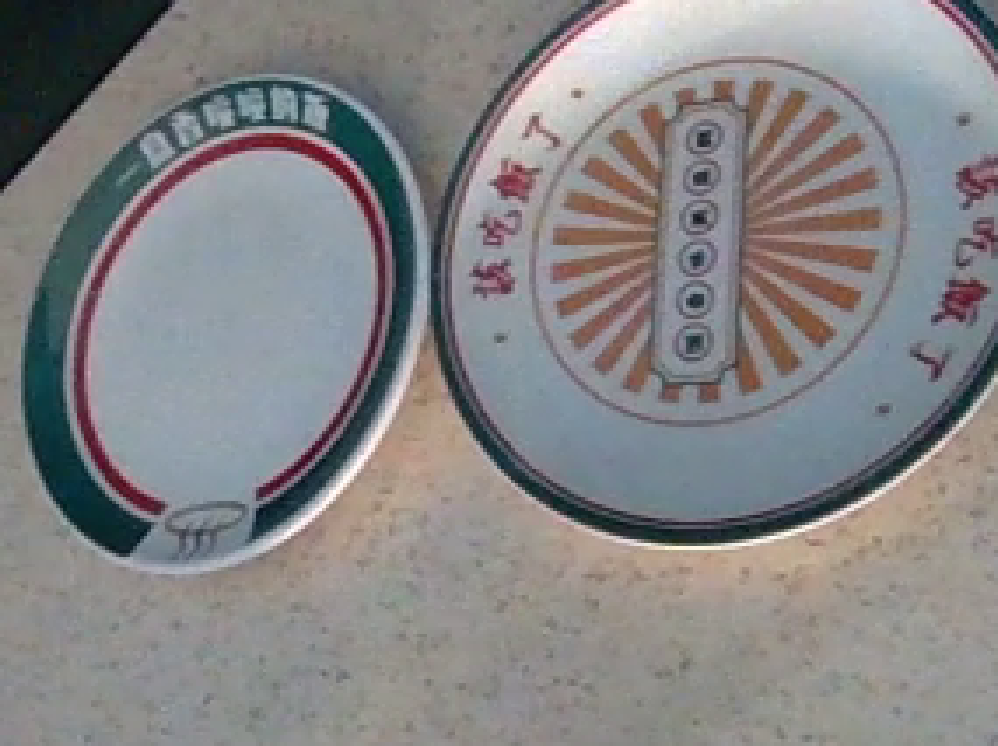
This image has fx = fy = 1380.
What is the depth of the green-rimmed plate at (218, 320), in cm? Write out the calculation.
Physical size ≈ 17.9 cm
Edge pixels: (130, 562), (321, 84)
Apparent size = √((321 - 130)² + (562 - 84)²) = 515 px
Distance = focal length × physical size / apparent size = 1380 × 17.9 / 515 = 48.0 cm
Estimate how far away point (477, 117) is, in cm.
46.1
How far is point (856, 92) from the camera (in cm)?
38.4
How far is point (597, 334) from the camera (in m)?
0.410
